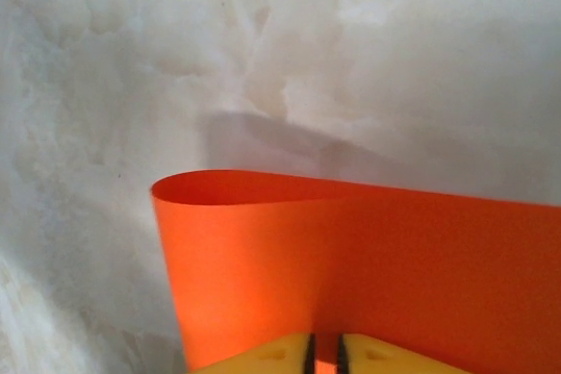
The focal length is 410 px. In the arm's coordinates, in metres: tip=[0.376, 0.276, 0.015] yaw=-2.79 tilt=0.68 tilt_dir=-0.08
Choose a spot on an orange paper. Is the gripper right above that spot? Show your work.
Orange paper: pixel (484, 287)
Spot straight below the gripper: (328, 353)
Offset right in the picture ~ 0.032 m
Offset up in the picture ~ 0.022 m
Picture right, in the arm's axes = (cos(yaw), sin(yaw)) = (cos(-2.79), sin(-2.79)) = (-0.939, -0.344)
Picture up, in the arm's axes = (-sin(yaw), cos(yaw)) = (0.344, -0.939)
Move = offset right * picture right + offset up * picture up = 0.032 * (-0.939, -0.344) + 0.022 * (0.344, -0.939) = (-0.022, -0.032) m
New position = tip + move = (0.376, 0.276) + (-0.022, -0.032) = (0.354, 0.244) m
Distance to move = sqrt((-0.022)**2 + (-0.032)**2) = 0.039 m
Lined up (within 0.02 m)? 0.039 >= 0.02, so no
